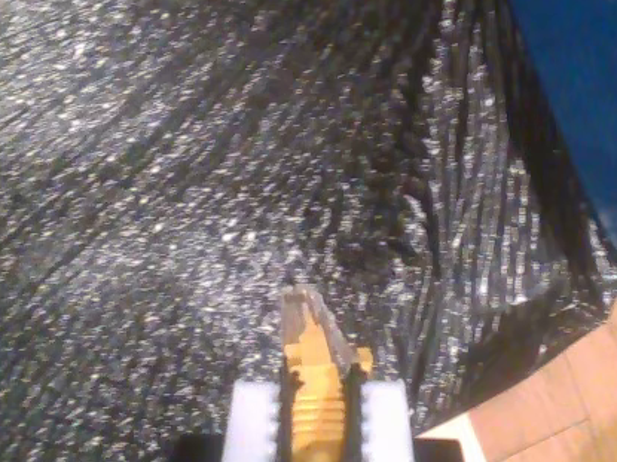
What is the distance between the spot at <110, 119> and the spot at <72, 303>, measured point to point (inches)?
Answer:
It comes to 2.9 in.
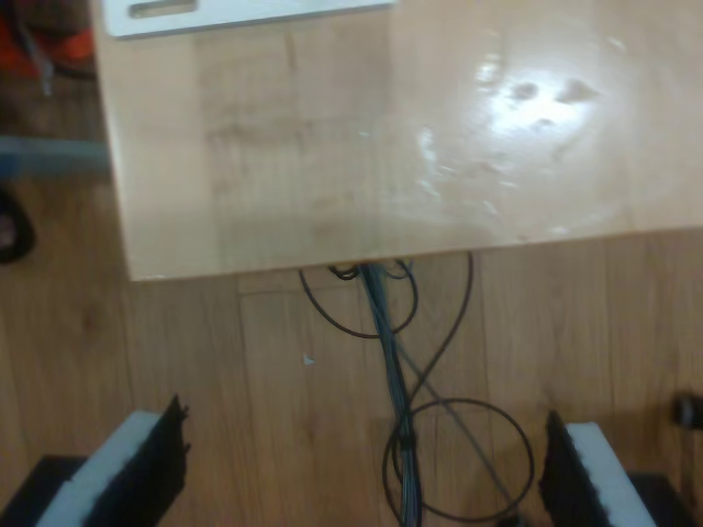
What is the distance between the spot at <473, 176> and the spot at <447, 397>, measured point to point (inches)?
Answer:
It comes to 30.3 in.
